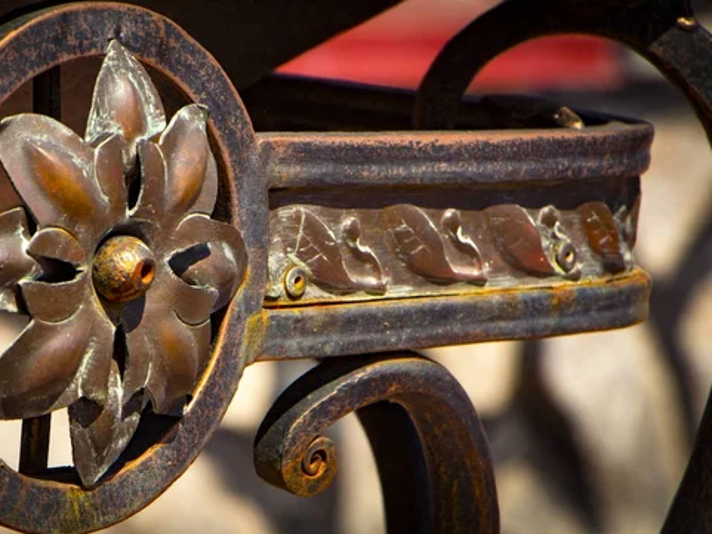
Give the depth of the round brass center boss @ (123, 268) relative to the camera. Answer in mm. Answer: 704 millimeters, roughly.
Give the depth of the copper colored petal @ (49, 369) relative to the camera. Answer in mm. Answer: 701 millimeters, roughly.
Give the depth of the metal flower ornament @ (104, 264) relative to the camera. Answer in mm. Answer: 705 millimeters, roughly.
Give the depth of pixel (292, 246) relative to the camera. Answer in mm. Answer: 780 millimeters, roughly.
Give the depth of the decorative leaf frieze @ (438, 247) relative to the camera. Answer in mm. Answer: 816 millimeters, roughly.
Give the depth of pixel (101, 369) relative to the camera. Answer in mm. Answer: 715 millimeters, roughly.
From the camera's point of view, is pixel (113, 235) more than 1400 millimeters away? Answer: No
